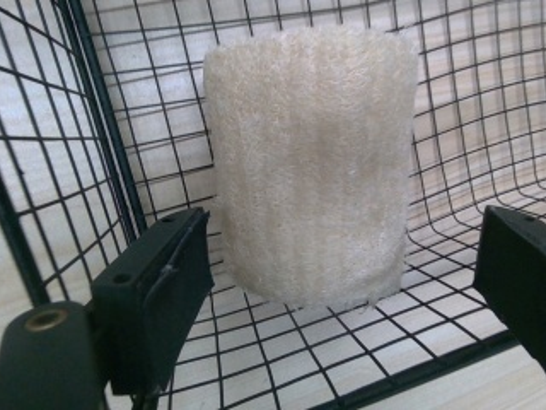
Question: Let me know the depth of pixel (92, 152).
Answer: Roughly 5.6 in.

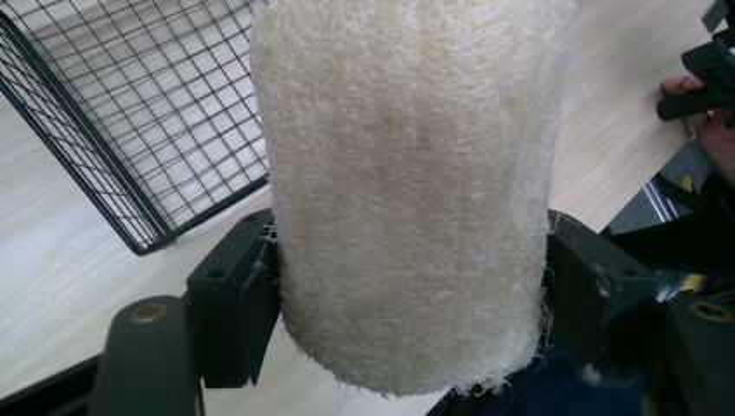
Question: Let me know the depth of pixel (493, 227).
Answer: Roughly 2.7 in.

